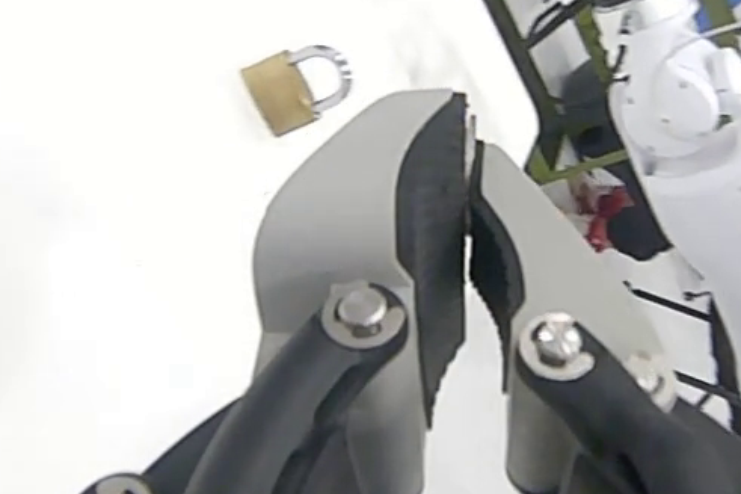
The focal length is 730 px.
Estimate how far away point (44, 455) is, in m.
0.256
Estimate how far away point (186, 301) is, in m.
0.336
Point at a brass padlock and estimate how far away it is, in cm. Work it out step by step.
Location: (279, 88)
Endpoints: (286, 52), (316, 118)
Apparent size = sqrt((316 - 286)^2 + (118 - 52)^2) = 72 px
Physical size ≈ 4.1 cm
Distance = focal length * physical size / apparent size = 730 * 4.1 / 72 = 41.6 cm
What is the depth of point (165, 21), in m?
0.378
